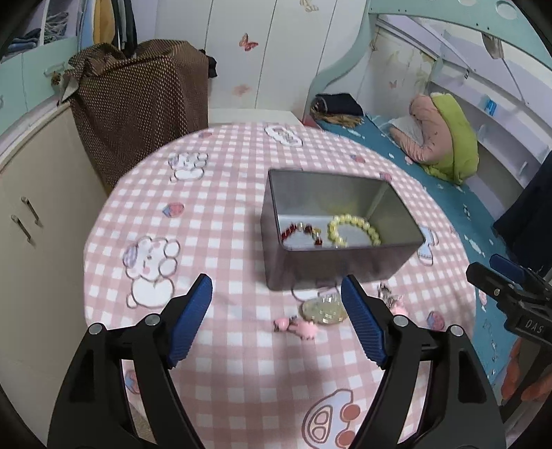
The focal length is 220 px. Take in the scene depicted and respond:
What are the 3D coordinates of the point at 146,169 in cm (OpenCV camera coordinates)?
(-19.9, -8.3, 27.8)

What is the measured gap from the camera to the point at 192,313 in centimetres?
8.4

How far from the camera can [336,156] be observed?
1.254 feet

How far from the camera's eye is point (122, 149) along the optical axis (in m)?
0.654

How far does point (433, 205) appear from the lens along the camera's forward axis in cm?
33.9

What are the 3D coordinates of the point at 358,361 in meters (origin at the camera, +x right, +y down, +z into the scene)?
(0.072, 0.120, 0.151)

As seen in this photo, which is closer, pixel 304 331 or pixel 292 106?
pixel 304 331

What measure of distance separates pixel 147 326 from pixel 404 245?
0.622ft

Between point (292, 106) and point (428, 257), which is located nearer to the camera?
point (428, 257)

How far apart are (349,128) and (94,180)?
4.970ft

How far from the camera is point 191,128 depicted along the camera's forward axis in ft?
2.478

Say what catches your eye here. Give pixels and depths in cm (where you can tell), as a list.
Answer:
- yellow bead bracelet [353,229]
- pale green round bangle [323,309]
- red bead bracelet [306,230]
- open grey metal tin [334,265]: 16.8 cm
- small pink charms [299,327]: 16.6 cm

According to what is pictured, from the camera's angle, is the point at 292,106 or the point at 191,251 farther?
the point at 292,106

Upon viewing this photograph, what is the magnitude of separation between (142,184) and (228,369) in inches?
9.98

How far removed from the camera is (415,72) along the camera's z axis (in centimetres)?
122.9

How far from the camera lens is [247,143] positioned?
0.363 m

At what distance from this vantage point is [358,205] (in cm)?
25.4

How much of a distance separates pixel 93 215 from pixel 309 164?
3.087 feet
